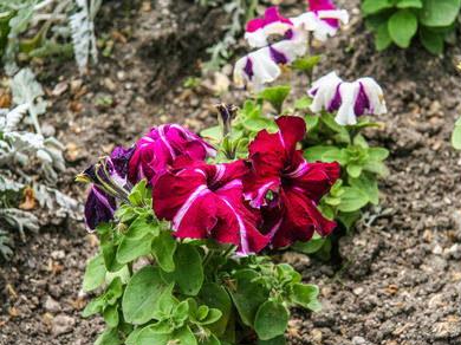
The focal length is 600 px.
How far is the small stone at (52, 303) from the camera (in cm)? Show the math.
Edges: (44, 297), (61, 309)
Actual size ≈ 9.1 cm
Size in pixels = sqrt((61 - 44)^2 + (309 - 297)^2) = 21 px
Distance from the camera = focal length * actual size / size in pixels = 600 * 9.1 / 21 = 260.0 cm
